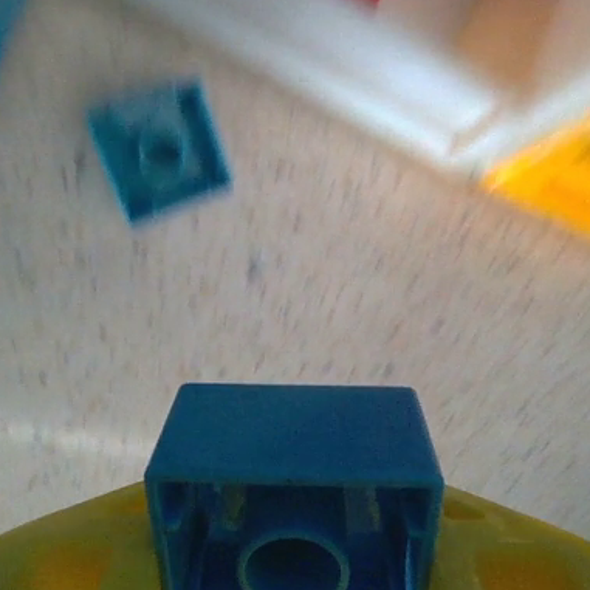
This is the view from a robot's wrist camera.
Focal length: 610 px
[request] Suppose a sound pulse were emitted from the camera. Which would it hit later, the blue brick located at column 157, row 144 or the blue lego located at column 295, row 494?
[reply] The blue brick.
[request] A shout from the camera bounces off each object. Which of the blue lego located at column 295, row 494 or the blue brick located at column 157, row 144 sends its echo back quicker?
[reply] The blue lego.
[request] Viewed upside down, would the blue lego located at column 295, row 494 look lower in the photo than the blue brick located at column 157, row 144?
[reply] No.
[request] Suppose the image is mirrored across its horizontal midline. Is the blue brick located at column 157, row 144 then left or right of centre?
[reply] Left.
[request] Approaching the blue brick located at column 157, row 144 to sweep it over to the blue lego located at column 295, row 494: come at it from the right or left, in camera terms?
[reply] Left.
